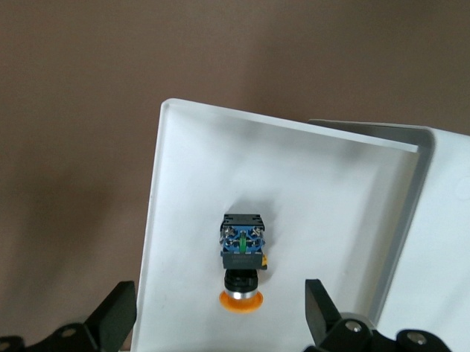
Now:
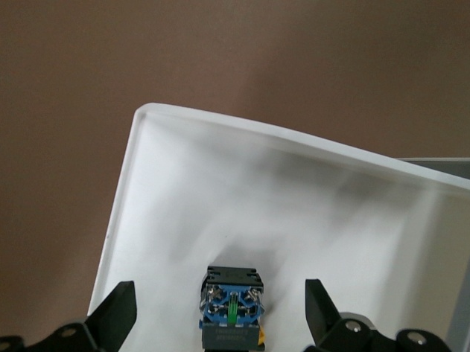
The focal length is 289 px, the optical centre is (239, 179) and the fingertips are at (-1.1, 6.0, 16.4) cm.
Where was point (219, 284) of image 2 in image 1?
[232, 225]
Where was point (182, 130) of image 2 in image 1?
[200, 115]
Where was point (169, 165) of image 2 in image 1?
[191, 142]
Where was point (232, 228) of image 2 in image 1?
[241, 186]
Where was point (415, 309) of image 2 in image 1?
[383, 240]
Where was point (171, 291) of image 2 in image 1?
[199, 232]
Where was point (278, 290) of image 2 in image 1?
[277, 229]
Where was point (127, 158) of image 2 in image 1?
[159, 140]
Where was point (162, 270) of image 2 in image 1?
[191, 218]
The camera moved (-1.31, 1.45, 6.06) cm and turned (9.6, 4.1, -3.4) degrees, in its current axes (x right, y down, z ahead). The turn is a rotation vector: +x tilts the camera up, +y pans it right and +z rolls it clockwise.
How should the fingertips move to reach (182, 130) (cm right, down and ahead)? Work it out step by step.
In image 1: (200, 115)
Lens distortion: small
With the camera's turn undone = (200, 115) rotated by (-9.6, -4.1, 3.4) degrees = (182, 161)
Parallax in y = 161 − 130 = 31 px
Pixels from centre = 161 − 179 = -18 px
Depth = (focal length × move down − pixels from centre × move ahead) / parallax = (289 × 1.45 − (-18) × 6.06) / 31 = (419.05 − (-109.08)) / 31 = 528.13 / 31 = 17.0 cm
Right of the camera = (x − centre x) × depth / focal length = (182 − 239) × 17.0 / 289 = -3.4 cm
Down from the camera = (y − centre y) × depth / focal length = (130 − 179) × 17.0 / 289 = -2.9 cm
From the fingertips = (right, down, depth) − fingertips = (-3.4, -2.9, 17.0) − (-1.1, 6.0, 16.4) = (-2.3, -8.9, 0.6) cm
Between the fingers? no
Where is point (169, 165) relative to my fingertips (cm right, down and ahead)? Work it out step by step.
In image 1: (191, 142)
Lens distortion: small
With the camera's turn undone = (191, 142) rotated by (-9.6, -4.1, 3.4) degrees = (171, 187)
Parallax in y = 187 − 165 = 22 px
Pixels from centre = 187 − 179 = 8 px
Depth = (focal length × move down − pixels from centre × move ahead) / parallax = (289 × 1.45 − 8 × 6.06) / 22 = (419.05 − 48.48) / 22 = 370.57 / 22 = 16.8 cm
Right of the camera = (x − centre x) × depth / focal length = (169 − 239) × 16.8 / 289 = -4.1 cm
Down from the camera = (y − centre y) × depth / focal length = (165 − 179) × 16.8 / 289 = -0.8 cm
From the fingertips = (right, down, depth) − fingertips = (-4.1, -0.8, 16.8) − (-1.1, 6.0, 16.4) = (-3.0, -6.8, 0.4) cm
Between the fingers? no
